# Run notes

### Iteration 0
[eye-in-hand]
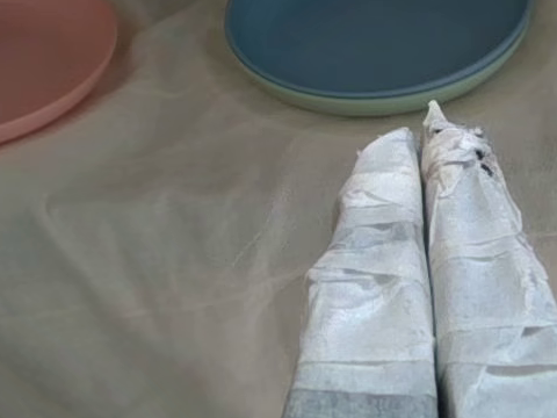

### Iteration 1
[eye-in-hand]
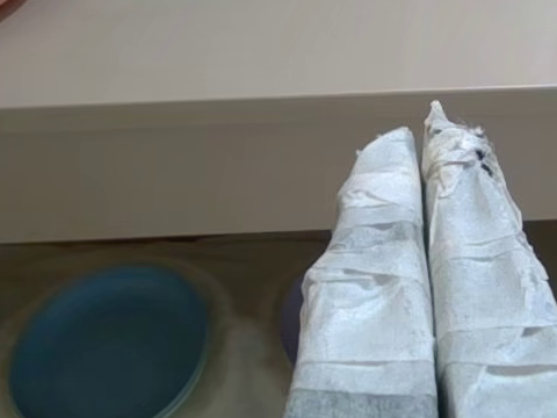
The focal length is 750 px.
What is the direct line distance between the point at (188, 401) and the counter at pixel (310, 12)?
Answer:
16.8 inches
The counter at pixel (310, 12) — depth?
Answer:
16.0 inches
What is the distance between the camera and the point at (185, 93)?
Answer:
14.1 inches
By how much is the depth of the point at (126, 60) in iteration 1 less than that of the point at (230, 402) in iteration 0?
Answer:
4.4 inches
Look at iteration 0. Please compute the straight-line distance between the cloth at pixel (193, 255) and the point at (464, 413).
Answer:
14.2 inches
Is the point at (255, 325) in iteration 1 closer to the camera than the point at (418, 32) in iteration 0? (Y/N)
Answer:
N
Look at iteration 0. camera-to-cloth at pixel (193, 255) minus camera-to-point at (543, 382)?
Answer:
13.9 inches
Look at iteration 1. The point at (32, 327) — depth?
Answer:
30.8 inches
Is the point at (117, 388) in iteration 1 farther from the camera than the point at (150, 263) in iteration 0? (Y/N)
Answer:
Y
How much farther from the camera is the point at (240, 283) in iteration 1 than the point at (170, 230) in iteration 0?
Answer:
14.8 inches
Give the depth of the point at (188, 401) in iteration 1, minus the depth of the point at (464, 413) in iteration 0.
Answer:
24.9 inches
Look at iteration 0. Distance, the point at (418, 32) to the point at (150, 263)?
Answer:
8.5 inches
